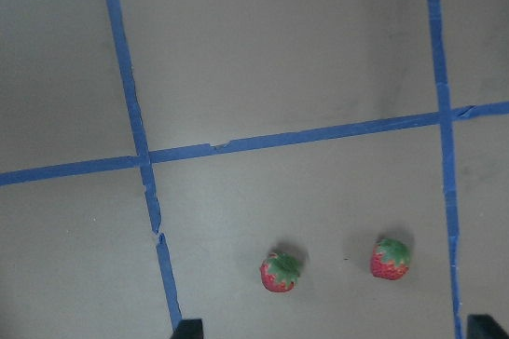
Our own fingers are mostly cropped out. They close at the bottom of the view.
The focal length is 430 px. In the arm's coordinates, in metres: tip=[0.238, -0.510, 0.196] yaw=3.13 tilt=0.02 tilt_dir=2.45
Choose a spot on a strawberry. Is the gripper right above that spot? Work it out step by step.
Strawberry: at (390, 259)
Where the gripper would land: (312, 212)
Offset right in the picture ≈ 0.059 m
Offset up in the picture ≈ -0.032 m
Picture right, in the arm's axes = (cos(yaw), sin(yaw)) = (cos(3.13), sin(3.13)) = (-1.000, 0.012)
Picture up, in the arm's axes = (-sin(yaw), cos(yaw)) = (-0.012, -1.000)
Move = offset right * picture right + offset up * picture up = 0.059 * (-1.000, 0.012) + (-0.032) * (-0.012, -1.000) = (-0.059, 0.033) m
Target = tip + move = (0.238, -0.510) + (-0.059, 0.033) = (0.179, -0.477) m
Distance to move = sqrt((-0.059)^2 + 0.033^2) = 0.068 m
Lined up (within 0.02 m)? 0.068 >= 0.02, so no
